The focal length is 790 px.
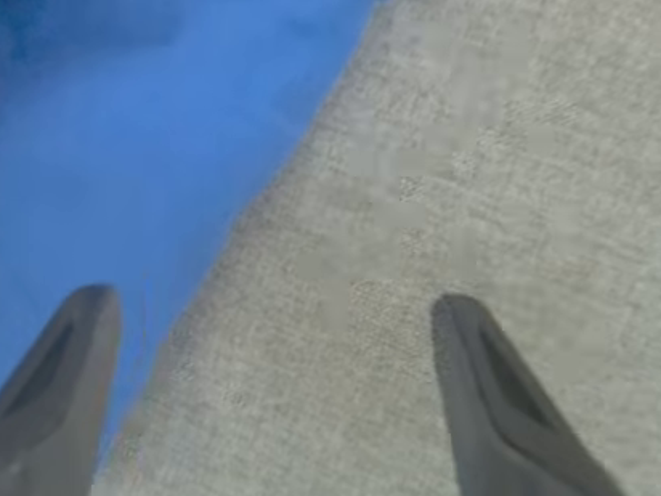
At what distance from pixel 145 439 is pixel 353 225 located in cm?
6.7

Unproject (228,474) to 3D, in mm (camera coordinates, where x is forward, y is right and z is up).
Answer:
(174, -22, -50)

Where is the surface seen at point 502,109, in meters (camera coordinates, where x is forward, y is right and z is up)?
(0.159, 0.033, 0.027)

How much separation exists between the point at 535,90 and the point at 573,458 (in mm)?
93

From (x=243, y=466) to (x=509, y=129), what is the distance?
3.55 inches

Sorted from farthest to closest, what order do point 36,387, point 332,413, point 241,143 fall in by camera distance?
point 332,413 > point 241,143 > point 36,387

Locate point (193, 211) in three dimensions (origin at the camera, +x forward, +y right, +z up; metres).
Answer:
(0.139, -0.024, 0.007)

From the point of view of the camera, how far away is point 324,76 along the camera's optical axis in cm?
14.2

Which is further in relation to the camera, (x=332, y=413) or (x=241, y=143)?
(x=332, y=413)

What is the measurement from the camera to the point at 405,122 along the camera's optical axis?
16.1 centimetres

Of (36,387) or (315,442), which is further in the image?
(315,442)

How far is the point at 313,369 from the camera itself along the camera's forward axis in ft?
0.56

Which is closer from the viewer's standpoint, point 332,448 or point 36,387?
point 36,387

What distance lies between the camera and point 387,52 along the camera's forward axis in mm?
161

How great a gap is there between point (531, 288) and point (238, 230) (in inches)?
2.37

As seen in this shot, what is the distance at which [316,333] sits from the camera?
0.551 feet

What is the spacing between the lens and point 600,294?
160mm

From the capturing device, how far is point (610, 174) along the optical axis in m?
0.16

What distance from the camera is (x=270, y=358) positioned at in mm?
170

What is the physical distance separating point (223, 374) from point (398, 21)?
8.2 cm

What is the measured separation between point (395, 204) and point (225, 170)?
40 mm

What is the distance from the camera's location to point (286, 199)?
166mm

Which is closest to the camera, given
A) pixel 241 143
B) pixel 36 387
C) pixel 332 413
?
pixel 36 387
